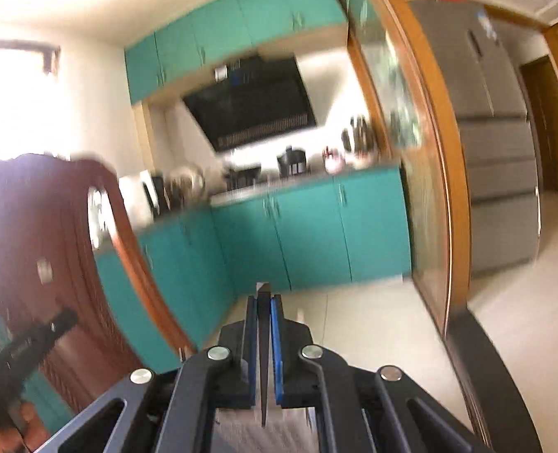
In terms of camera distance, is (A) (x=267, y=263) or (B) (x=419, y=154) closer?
(B) (x=419, y=154)

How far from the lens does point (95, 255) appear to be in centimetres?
76.3

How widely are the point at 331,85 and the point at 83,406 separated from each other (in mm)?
2273

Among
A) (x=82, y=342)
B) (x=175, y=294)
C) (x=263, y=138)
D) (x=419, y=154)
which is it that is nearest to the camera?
(x=82, y=342)

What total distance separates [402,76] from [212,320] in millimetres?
1717

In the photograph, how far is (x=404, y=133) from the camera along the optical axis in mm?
1232

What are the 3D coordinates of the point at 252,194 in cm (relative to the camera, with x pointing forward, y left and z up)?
(162.7, 16.9, 21.0)

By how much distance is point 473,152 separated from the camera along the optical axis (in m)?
1.126

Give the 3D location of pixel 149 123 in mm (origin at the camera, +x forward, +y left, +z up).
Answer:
(1829, 1083, 892)

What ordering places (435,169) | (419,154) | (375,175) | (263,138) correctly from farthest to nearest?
(263,138)
(375,175)
(419,154)
(435,169)

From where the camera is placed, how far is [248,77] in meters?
1.585

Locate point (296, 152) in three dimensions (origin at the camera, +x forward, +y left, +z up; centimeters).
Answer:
(174.1, -12.8, 52.6)

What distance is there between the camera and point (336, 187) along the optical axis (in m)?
1.506

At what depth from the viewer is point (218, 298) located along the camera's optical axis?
1.598 meters

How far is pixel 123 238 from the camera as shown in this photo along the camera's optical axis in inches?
15.97

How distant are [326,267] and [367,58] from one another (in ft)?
4.942

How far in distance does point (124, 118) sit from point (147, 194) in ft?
3.244

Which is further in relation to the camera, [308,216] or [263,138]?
[263,138]

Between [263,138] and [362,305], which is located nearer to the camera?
[362,305]

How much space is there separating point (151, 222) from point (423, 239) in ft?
4.732

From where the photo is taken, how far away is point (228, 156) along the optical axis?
2074 millimetres

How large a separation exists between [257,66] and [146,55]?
1022 millimetres

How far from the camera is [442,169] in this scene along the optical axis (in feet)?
2.631
